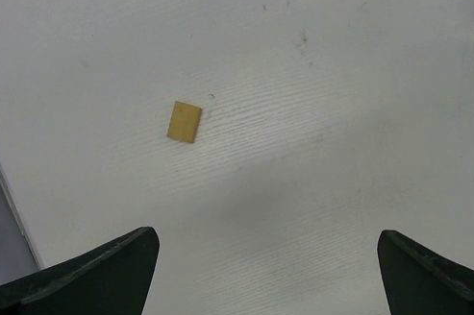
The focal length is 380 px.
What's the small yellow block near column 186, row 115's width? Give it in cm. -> around 2.3 centimetres
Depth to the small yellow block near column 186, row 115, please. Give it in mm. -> around 321 millimetres
